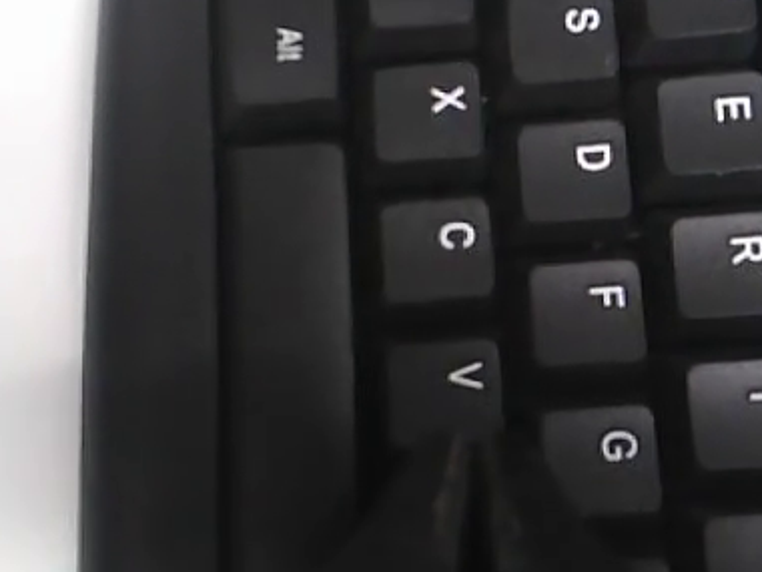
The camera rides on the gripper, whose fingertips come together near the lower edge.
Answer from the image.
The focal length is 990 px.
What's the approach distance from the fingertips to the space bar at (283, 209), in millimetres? 26 mm
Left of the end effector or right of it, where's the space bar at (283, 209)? Left
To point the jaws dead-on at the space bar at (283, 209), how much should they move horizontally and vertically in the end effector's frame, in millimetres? 25 mm left / 36 mm up
